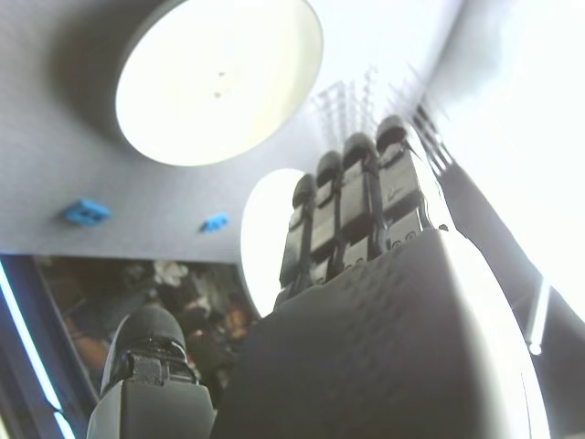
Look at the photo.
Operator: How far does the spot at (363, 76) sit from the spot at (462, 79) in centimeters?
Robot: 20.6
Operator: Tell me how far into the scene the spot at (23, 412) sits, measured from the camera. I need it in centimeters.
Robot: 41.1
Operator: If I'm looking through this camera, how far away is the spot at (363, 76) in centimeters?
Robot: 40.8
